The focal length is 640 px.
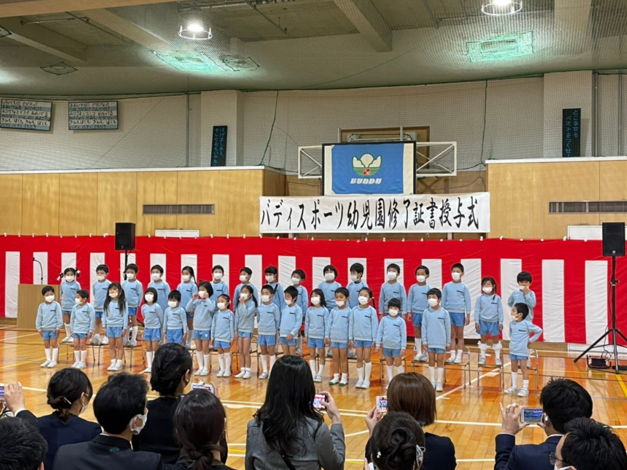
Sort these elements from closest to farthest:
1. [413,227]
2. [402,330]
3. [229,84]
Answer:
[402,330]
[413,227]
[229,84]

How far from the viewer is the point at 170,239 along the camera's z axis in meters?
13.3

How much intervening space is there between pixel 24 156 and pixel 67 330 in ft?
20.4

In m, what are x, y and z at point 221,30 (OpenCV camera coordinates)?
(-1.62, -3.58, 11.16)

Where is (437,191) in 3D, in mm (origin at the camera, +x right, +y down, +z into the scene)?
(2688, -933, 13872)

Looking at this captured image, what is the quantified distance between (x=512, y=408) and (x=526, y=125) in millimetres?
11789

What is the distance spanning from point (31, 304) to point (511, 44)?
35.7 feet

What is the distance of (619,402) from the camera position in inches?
307

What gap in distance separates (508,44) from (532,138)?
2.95 metres

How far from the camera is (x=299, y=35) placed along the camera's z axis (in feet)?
37.7

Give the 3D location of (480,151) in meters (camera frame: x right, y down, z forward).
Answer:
(3.63, -1.82, 13.92)

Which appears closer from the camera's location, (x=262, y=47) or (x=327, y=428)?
(x=327, y=428)

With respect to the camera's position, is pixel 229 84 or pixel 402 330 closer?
pixel 402 330

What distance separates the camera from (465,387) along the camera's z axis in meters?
8.69

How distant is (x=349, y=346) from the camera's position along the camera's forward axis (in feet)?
31.4

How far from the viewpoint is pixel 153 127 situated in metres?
15.6

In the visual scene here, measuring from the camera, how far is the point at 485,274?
11663 millimetres

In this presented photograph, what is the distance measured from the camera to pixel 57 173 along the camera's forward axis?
1483cm

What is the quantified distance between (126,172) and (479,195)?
7.84 meters

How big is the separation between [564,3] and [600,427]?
856 centimetres

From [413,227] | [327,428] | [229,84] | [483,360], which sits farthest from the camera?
[229,84]

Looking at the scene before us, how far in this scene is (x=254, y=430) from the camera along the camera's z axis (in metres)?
2.75

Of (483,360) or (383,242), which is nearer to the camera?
(483,360)
